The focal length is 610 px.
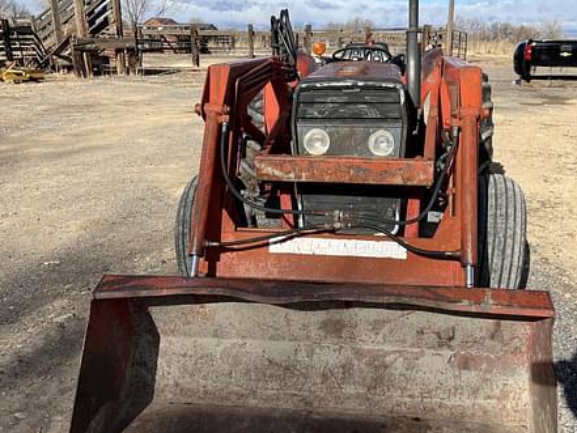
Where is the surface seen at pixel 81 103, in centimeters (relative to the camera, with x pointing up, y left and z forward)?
(260, 477, 1463)

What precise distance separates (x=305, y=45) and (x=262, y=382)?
7.99 metres

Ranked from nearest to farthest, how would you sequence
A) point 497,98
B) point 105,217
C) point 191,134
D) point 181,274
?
1. point 181,274
2. point 105,217
3. point 191,134
4. point 497,98

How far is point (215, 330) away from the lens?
8.69 ft

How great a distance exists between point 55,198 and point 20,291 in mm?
2489

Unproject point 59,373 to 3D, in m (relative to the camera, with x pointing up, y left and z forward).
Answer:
(-0.82, 1.19, 3.26)

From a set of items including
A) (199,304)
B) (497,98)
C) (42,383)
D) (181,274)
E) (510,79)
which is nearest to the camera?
(199,304)

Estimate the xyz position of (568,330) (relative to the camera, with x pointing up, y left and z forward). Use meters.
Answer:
(-0.66, -1.63, 3.45)

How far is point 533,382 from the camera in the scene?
7.39ft

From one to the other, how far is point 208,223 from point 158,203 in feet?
10.6

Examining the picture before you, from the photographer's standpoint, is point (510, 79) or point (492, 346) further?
point (510, 79)

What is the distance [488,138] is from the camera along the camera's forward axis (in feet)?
15.7

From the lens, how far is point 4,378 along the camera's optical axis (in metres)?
3.23

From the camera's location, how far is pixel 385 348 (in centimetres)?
252

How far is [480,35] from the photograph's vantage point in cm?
4457

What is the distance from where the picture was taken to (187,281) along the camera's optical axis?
2.45 m

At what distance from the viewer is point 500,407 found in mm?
2389

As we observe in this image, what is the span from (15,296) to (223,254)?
1837 mm

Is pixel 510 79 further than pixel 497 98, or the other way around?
pixel 510 79

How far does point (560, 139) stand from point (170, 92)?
10.9 meters

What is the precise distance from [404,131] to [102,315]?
1.85 meters

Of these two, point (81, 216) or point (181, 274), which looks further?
point (81, 216)

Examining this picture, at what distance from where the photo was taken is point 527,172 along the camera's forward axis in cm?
726
